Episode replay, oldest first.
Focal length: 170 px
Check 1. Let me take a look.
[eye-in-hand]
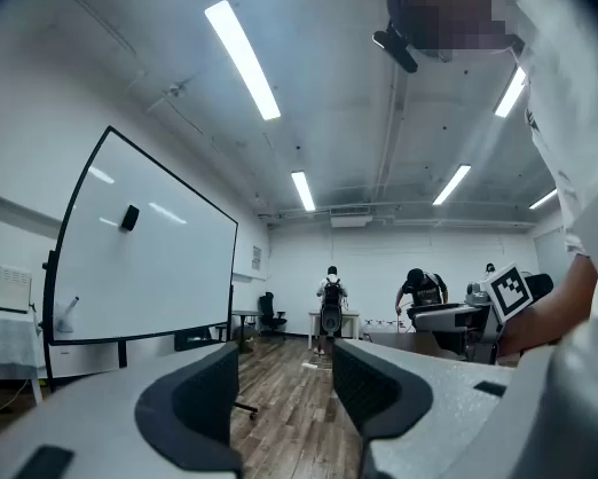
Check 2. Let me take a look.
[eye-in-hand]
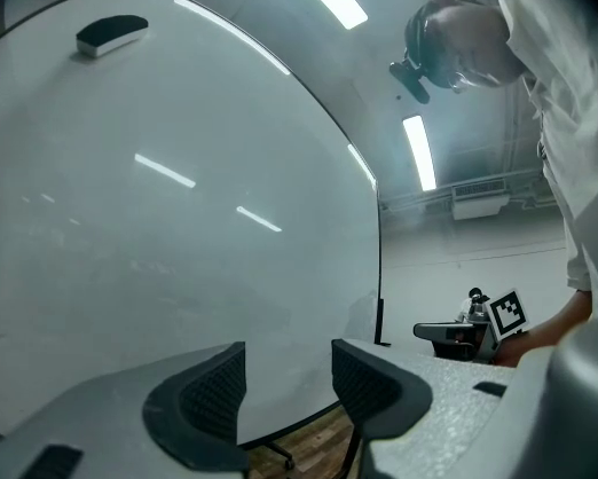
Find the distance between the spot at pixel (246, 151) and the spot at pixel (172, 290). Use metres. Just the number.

0.24

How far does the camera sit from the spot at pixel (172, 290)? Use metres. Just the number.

0.16

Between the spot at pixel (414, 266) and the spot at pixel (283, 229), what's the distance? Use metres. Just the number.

3.75

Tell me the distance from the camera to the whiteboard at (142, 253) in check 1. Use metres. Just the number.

0.66

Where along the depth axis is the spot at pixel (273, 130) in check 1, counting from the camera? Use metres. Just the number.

2.49

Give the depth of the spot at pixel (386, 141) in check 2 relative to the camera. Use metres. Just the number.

2.30

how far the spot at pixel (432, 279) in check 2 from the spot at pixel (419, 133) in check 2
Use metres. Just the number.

2.59

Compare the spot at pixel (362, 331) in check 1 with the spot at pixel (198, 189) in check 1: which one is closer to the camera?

spot at pixel (198, 189) in check 1

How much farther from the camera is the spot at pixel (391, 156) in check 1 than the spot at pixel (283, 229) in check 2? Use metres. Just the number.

2.57

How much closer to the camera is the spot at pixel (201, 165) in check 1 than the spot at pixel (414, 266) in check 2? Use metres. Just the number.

0.55

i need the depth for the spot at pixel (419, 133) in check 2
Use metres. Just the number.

1.56

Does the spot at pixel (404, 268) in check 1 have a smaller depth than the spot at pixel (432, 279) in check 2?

no

